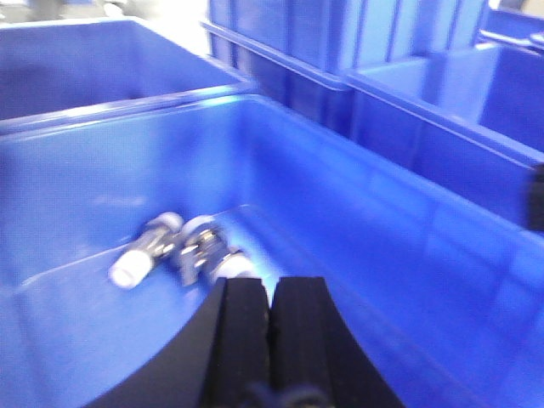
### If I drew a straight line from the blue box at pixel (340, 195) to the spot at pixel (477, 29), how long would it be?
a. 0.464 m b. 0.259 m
a. 0.464 m

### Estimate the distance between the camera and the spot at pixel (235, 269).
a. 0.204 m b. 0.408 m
b. 0.408 m

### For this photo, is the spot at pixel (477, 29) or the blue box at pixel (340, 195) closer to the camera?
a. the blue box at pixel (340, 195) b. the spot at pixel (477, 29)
a. the blue box at pixel (340, 195)

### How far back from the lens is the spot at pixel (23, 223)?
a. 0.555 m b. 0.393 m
b. 0.393 m

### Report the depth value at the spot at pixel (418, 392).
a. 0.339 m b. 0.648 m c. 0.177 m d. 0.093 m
a. 0.339 m

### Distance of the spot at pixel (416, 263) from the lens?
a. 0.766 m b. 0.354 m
b. 0.354 m

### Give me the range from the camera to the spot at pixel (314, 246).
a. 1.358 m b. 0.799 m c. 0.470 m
c. 0.470 m

